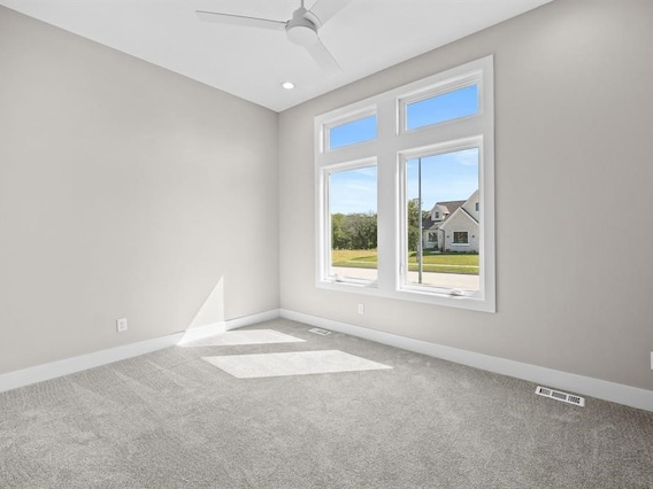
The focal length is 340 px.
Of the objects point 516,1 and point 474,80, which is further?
point 474,80

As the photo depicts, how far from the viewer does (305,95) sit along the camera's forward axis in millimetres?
4222

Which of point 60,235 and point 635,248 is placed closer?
point 635,248

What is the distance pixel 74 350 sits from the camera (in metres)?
3.02

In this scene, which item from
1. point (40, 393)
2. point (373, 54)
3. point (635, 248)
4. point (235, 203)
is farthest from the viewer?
point (235, 203)

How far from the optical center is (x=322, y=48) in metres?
2.55

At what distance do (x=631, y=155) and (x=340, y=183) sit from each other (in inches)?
110

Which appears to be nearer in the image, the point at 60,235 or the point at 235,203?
the point at 60,235

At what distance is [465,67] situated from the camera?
9.78ft

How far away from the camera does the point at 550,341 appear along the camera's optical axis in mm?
2590

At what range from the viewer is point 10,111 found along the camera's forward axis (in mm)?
2702

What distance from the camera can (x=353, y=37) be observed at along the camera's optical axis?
9.87 ft

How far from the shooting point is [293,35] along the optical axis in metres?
2.37

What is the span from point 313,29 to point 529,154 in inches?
75.4

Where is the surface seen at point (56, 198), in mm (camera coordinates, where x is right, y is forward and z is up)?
(-2264, 2917, 392)

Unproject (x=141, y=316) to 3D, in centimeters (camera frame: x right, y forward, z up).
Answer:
(-185, 346, -72)

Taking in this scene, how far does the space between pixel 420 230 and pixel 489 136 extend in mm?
1102

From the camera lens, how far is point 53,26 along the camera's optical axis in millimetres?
2892

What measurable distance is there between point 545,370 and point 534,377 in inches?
4.2

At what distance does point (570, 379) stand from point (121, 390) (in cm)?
343

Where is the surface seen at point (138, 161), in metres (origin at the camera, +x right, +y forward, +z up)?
(-1.86, 3.42, 0.83)

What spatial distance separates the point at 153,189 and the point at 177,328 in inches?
59.3

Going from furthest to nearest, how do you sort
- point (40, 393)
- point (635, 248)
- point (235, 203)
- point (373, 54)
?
point (235, 203)
point (373, 54)
point (40, 393)
point (635, 248)
